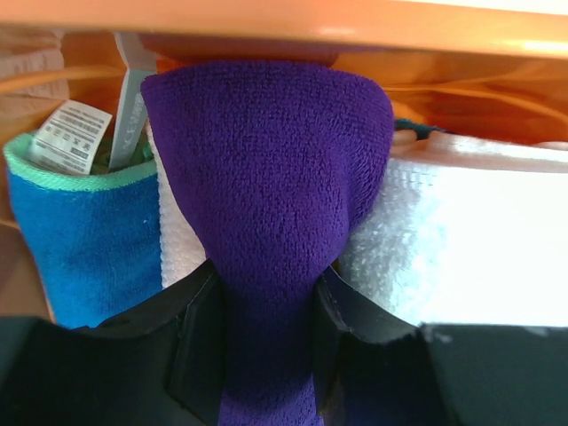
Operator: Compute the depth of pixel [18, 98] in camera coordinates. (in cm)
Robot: 12.4 cm
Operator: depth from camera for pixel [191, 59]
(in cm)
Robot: 10.2 cm
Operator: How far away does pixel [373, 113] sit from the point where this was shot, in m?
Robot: 0.101 m
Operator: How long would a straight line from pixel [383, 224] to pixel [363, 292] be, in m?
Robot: 0.028 m
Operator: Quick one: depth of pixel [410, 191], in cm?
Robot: 10.4 cm
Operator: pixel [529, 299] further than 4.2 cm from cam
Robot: yes
